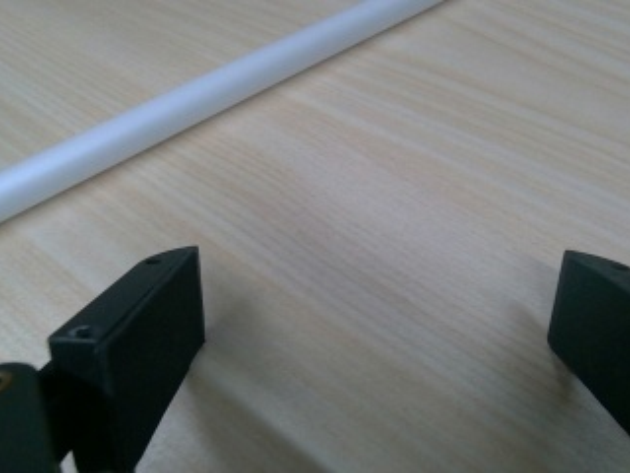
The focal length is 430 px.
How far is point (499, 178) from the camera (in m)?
0.123
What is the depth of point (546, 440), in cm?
9.0
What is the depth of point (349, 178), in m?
0.123
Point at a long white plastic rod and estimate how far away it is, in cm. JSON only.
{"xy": [54, 170], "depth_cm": 11.6}
